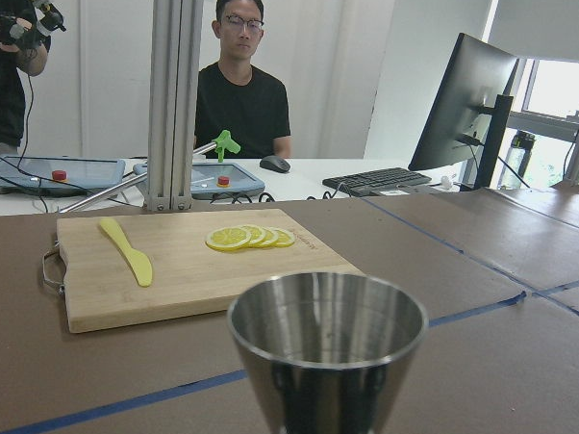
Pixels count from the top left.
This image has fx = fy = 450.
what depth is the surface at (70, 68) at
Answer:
I'd say 224.6 centimeters.
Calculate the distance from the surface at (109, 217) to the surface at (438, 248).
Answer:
Somewhere around 49.5 centimeters.
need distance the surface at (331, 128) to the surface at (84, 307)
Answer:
Approximately 244.4 centimeters.
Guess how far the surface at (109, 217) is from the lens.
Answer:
Roughly 59.8 centimeters from the viewpoint.
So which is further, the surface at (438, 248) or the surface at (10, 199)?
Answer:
The more distant is the surface at (10, 199).
